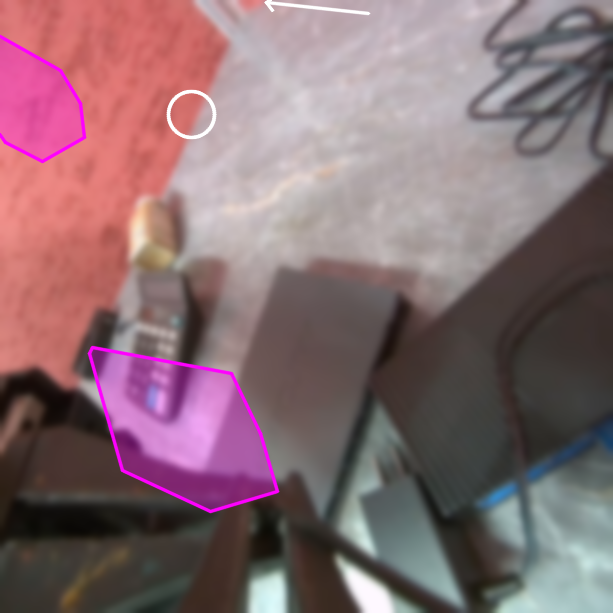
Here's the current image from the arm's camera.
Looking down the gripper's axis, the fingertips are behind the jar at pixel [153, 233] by 37.0 cm.
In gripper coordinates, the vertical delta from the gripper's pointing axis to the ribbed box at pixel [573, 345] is 1.5 cm up.
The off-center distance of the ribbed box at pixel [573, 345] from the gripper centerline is 11.7 cm to the right.
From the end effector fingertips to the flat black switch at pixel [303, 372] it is 12.9 cm.
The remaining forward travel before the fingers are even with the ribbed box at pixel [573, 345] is 4.3 cm.
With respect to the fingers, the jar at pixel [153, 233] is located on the left.
